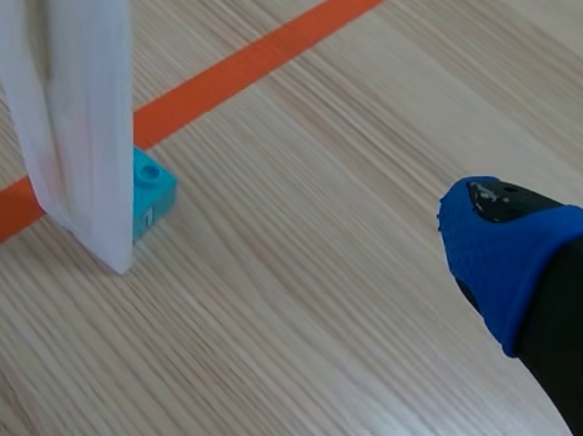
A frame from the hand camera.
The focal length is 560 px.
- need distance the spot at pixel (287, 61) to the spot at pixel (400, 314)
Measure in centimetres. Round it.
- Best guess: 14 cm.
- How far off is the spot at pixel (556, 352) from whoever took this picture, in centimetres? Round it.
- About 9 cm.
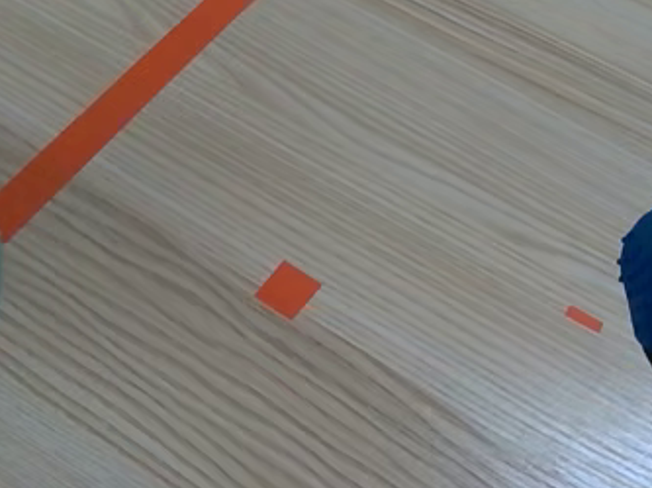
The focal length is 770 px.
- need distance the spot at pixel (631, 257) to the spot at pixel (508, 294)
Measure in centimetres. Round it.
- Best guess: 22 cm.
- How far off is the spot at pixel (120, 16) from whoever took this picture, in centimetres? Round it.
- About 38 cm.
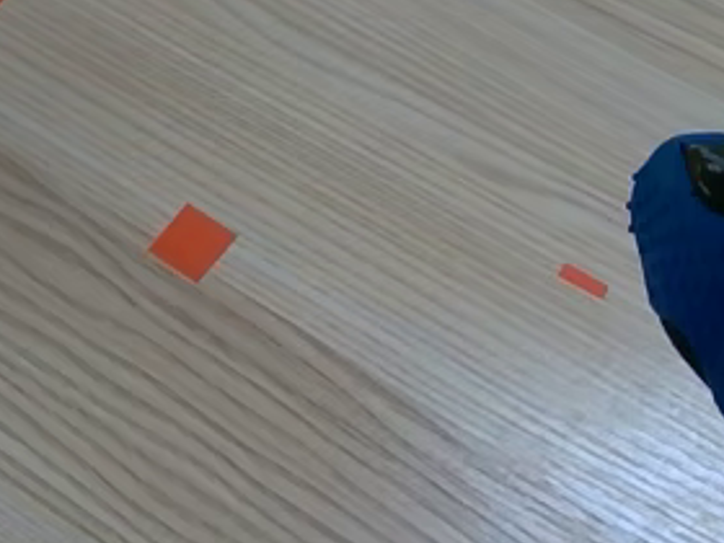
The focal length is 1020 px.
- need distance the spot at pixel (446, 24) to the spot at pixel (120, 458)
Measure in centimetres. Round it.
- Best guess: 18 cm.
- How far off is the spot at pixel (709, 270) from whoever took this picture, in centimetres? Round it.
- About 10 cm.
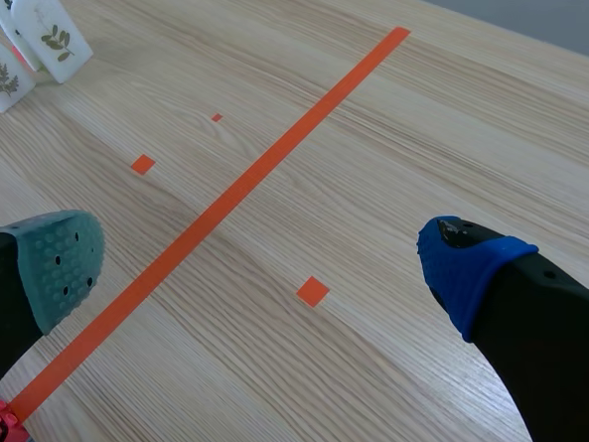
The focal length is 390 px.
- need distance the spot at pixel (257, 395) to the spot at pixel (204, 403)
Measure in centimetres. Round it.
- Best guess: 4 cm.
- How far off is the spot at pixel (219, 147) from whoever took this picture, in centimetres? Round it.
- About 40 cm.
